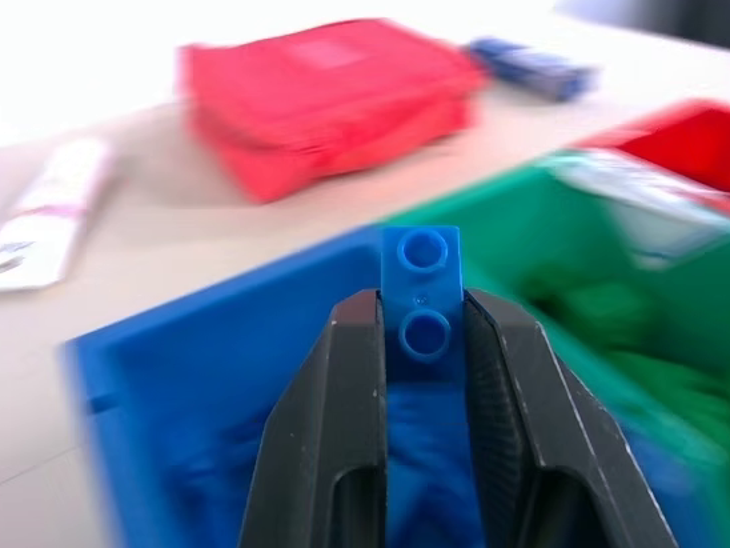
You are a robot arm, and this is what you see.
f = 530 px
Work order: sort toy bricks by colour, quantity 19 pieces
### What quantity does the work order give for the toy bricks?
19 pieces

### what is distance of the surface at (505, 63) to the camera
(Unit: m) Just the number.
0.579

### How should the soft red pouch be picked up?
Pinch a fold of its fabric firmly and lift it slowly.

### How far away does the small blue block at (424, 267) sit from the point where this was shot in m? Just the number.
0.092

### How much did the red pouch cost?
Can't tell from the photo.

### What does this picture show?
A dark gripper holds a blue toy brick above a blue bin, with a green bin, a red bin, a red fabric pouch and other blurry items on a pale table behind it.

